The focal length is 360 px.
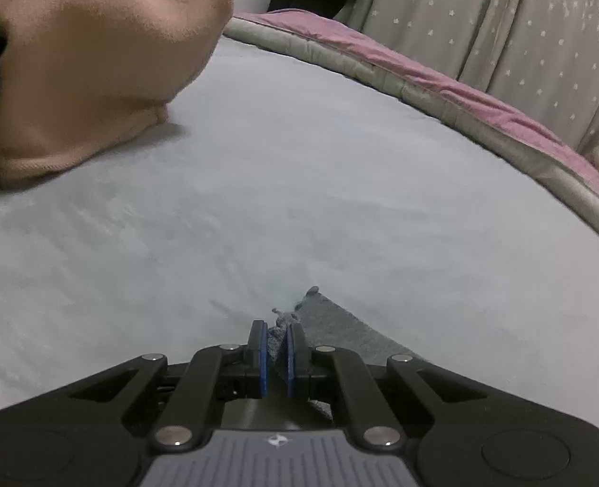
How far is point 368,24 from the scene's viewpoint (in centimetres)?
190.8

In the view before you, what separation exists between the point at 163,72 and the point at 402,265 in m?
0.25

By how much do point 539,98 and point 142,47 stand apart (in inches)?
88.04

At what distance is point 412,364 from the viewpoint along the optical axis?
0.09 metres

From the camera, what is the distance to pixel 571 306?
315 mm

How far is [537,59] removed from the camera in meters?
1.55

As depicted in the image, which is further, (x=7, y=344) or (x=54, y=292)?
(x=54, y=292)

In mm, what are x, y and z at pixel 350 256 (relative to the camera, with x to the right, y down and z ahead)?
(37, 9, 254)

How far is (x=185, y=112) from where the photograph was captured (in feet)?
1.21

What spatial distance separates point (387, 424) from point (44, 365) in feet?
0.48

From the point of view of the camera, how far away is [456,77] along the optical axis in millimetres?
1826

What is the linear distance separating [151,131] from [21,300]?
22.2 centimetres

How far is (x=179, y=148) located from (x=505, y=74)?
213.7 cm

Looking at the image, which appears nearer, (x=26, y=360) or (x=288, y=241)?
(x=26, y=360)

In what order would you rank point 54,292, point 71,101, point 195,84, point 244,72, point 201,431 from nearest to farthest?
point 201,431
point 54,292
point 71,101
point 195,84
point 244,72

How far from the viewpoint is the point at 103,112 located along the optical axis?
0.802 ft

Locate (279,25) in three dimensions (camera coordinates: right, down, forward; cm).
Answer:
(-4.9, -61.9, 87.5)

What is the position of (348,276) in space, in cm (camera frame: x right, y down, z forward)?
(3.3, 2.2, 23.6)

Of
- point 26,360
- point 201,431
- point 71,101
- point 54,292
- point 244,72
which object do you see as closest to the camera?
point 201,431

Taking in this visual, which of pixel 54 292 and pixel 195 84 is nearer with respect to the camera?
pixel 54 292

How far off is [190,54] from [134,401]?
0.28 meters

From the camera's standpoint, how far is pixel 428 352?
8.06 inches

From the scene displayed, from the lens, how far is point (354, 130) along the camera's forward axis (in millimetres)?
487
